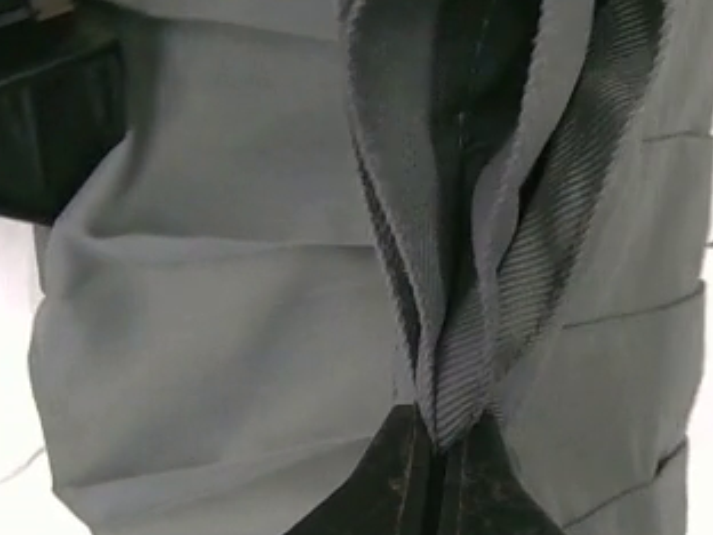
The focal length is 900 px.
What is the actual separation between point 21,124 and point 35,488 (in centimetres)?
16.7

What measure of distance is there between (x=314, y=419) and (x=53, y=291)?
9.5 centimetres

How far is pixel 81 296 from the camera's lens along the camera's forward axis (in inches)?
12.13

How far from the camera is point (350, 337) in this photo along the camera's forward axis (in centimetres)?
30.1

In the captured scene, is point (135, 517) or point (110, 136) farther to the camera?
point (135, 517)

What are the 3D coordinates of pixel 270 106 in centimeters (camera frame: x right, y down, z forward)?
(-2.6, -5.0, 28.7)

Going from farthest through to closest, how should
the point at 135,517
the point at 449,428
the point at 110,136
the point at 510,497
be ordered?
the point at 135,517
the point at 110,136
the point at 449,428
the point at 510,497

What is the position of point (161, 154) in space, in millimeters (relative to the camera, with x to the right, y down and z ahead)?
(-60, -35, 292)

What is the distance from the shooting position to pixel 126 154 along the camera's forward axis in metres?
0.284

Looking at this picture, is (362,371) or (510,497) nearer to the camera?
(510,497)

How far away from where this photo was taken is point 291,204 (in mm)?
294

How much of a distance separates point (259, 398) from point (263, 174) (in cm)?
7.5

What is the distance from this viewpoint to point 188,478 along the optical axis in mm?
315

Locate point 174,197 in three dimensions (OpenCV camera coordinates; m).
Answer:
(-0.056, -0.022, 0.294)

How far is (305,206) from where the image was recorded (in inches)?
11.57

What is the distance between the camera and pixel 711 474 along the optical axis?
32.7cm

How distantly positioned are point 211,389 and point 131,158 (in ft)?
0.259

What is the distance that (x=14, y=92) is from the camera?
231 mm

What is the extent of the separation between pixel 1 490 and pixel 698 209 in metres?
0.276

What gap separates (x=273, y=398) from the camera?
30.6cm

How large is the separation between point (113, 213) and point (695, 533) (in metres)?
0.247

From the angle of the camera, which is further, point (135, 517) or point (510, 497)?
point (135, 517)

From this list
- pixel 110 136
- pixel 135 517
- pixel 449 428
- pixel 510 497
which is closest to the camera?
pixel 510 497
